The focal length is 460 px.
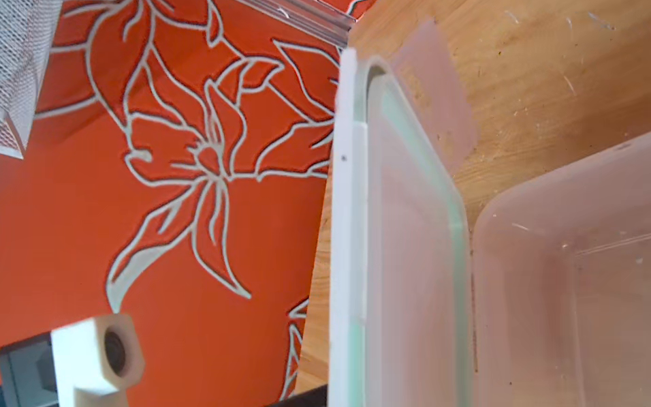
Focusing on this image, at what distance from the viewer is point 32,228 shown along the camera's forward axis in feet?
1.751

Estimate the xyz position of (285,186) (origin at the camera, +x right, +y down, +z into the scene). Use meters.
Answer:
(-0.057, -0.020, 0.672)

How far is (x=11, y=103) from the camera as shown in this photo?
1.504 feet

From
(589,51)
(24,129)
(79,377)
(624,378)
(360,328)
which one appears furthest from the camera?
(24,129)

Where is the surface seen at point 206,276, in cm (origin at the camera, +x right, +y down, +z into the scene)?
(-15.6, 9.2, 60.5)

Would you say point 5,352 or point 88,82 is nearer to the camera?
point 5,352

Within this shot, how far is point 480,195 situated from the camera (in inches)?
14.19

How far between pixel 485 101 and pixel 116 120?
0.442 m

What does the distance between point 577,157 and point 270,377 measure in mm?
476

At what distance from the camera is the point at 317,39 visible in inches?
28.78

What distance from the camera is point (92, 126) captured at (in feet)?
1.901

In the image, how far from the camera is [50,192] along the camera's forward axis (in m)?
0.547

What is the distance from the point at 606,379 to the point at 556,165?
13.1 centimetres

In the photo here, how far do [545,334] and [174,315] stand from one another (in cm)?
45.5

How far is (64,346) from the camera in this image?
193 mm

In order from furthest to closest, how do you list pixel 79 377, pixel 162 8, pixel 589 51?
pixel 162 8 → pixel 589 51 → pixel 79 377

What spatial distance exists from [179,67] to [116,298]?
0.953 ft

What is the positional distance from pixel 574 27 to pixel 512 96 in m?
0.058

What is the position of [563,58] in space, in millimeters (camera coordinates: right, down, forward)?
(165, -92, 321)

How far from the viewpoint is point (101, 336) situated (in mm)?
199

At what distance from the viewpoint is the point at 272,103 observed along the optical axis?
2.246 feet

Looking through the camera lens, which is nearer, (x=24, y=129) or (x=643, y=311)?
(x=643, y=311)

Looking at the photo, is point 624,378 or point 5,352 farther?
point 624,378
